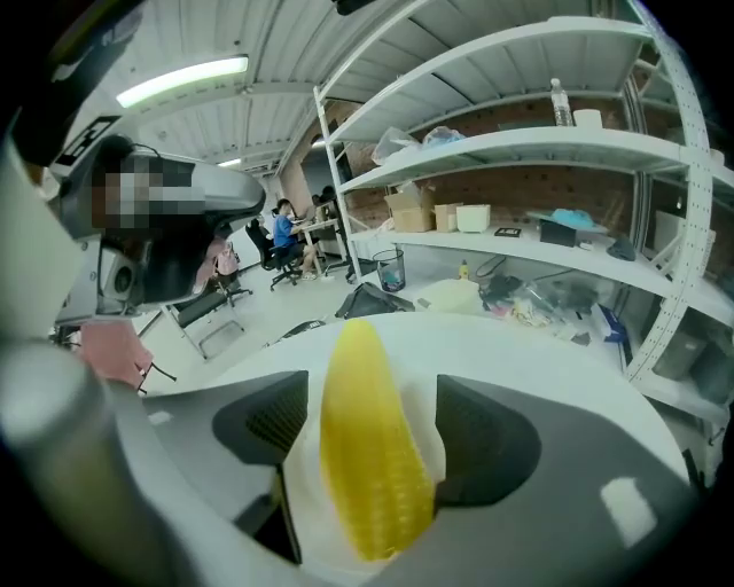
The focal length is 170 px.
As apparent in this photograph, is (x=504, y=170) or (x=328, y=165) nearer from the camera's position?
(x=504, y=170)

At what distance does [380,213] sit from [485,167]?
121.8cm

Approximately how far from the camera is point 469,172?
3.214 feet

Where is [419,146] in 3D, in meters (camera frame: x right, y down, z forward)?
(0.281, -0.814, 0.788)

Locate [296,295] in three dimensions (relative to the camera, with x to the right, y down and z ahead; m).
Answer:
(-0.902, 0.059, 2.049)

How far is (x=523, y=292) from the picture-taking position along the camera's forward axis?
0.752 metres

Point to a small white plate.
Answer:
[302,488]

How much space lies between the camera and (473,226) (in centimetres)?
70.9

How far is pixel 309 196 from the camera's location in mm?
3248

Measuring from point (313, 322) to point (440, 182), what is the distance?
1472mm

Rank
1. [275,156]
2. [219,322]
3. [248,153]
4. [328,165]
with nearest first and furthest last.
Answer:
[328,165] < [219,322] < [248,153] < [275,156]

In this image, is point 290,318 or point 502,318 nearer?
point 502,318

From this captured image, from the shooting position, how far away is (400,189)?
86.7 cm

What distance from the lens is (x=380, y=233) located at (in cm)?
118.7

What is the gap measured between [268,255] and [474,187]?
260.1cm

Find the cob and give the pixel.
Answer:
(368, 458)

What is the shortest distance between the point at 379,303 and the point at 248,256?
16.221 feet

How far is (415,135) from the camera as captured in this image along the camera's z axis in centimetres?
111.6

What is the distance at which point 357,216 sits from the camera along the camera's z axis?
2.269 metres
